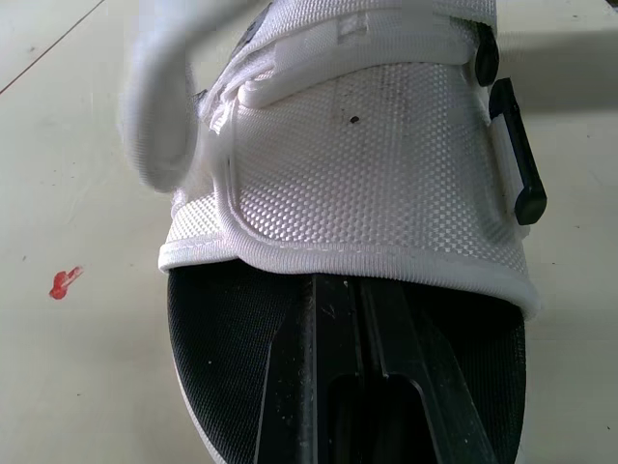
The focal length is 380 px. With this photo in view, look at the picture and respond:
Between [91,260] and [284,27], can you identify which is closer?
[284,27]

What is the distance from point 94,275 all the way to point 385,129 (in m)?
0.109

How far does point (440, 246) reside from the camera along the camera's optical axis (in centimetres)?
7.5

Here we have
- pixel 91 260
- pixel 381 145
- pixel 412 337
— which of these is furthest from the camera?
pixel 91 260

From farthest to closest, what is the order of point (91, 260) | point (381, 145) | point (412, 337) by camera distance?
point (91, 260) → point (381, 145) → point (412, 337)

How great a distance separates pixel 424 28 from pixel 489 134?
3.1 cm

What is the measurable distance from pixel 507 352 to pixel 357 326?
0.139 ft

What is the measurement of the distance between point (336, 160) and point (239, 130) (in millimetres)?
27

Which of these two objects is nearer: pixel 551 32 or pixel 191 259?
pixel 191 259

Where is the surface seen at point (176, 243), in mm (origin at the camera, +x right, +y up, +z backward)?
(-34, -3, -97)

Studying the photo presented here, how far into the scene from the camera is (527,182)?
8.5cm

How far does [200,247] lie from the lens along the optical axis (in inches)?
3.59

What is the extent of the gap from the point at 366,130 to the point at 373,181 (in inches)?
0.51

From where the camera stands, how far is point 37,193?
0.157 m

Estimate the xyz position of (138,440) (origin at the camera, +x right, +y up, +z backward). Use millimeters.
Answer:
(-45, -55, -98)

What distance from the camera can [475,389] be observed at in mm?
81

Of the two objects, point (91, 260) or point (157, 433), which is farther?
point (91, 260)

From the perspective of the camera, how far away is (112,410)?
0.338ft

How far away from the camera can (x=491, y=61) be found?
0.104 metres

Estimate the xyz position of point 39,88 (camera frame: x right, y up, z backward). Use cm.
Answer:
(-15.7, 8.3, -21.7)

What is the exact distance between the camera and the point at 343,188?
0.268 ft

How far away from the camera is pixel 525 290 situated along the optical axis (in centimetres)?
8.3

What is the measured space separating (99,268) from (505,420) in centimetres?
13.0
